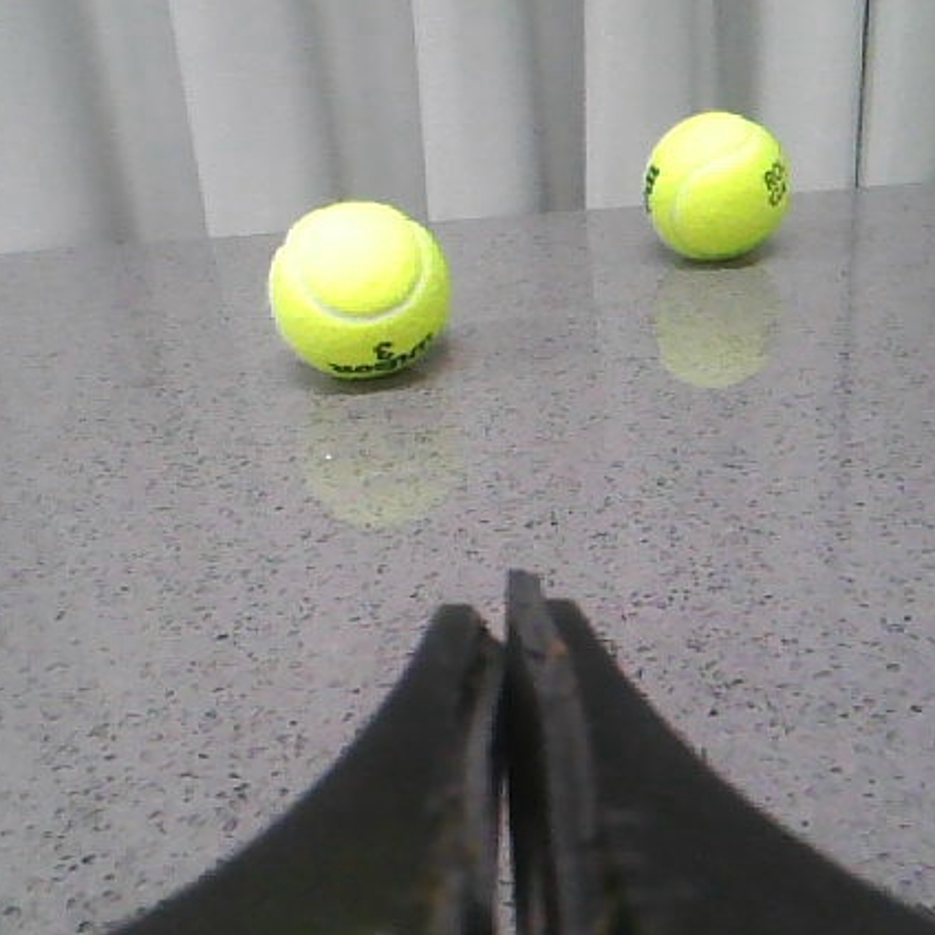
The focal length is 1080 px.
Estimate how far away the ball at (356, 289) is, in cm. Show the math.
Actual size ~ 6.6 cm
Edge pixels: (270, 289), (448, 289)
Size in pixels = 448 - 270 = 178 px
Depth = focal length * actual size / size in pixels = 1080 * 6.6 / 178 = 40.0 cm
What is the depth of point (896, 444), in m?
0.333
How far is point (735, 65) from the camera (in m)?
0.625
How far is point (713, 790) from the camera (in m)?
0.080
